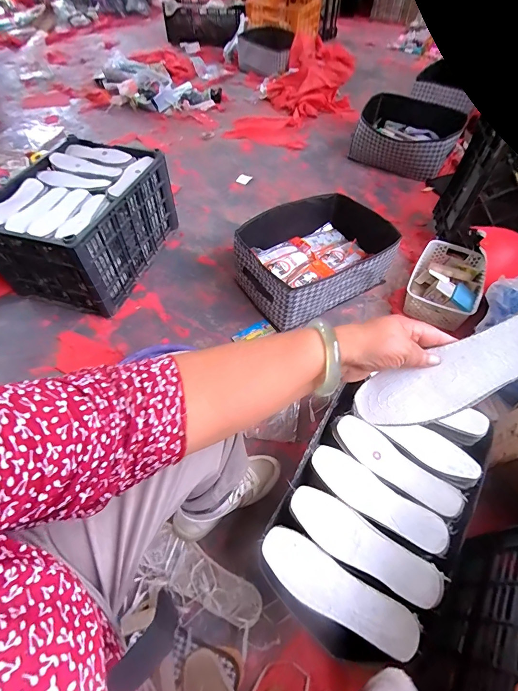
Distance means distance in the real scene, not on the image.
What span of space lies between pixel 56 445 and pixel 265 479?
58.3 cm

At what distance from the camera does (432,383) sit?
356 millimetres

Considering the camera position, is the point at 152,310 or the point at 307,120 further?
the point at 307,120

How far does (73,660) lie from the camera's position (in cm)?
19.9

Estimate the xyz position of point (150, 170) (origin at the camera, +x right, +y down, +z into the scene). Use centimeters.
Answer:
(-33.4, -53.7, 103.7)

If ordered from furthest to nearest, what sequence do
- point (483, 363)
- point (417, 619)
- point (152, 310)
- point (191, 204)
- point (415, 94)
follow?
point (415, 94)
point (191, 204)
point (152, 310)
point (417, 619)
point (483, 363)

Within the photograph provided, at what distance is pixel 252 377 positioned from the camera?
0.30 m

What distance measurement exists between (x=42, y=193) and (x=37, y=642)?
3.773ft

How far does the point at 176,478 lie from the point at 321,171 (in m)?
1.47

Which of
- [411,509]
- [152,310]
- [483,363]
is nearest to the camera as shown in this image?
[483,363]

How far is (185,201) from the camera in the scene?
1.40 m

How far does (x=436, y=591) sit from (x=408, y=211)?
4.325 ft

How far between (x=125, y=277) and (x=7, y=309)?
15.62 inches

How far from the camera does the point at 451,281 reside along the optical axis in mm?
1027

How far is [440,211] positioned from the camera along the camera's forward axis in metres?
1.26

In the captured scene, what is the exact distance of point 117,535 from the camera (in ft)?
1.22

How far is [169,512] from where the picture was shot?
423 mm

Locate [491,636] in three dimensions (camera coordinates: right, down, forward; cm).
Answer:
(32.8, 40.9, 48.9)

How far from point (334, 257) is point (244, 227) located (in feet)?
1.06

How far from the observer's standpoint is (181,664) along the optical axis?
0.59m

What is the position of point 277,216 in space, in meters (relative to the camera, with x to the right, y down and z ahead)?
(0.059, -0.412, 1.076)

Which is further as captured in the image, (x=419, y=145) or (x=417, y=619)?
(x=419, y=145)

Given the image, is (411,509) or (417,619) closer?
(417,619)
